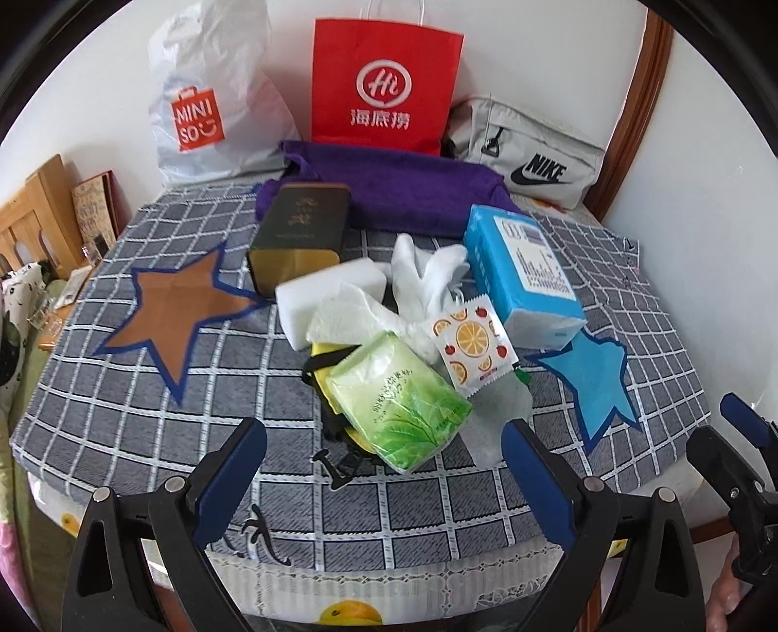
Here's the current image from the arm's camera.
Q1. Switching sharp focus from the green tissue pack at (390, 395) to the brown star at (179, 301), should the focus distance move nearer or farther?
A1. farther

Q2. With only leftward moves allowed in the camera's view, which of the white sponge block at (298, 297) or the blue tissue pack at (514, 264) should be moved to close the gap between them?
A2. the blue tissue pack

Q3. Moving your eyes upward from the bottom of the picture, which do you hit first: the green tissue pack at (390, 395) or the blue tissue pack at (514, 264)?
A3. the green tissue pack

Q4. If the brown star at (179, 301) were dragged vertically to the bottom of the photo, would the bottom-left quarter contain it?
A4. yes

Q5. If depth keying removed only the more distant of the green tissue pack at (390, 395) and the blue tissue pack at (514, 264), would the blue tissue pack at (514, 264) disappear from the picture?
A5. yes

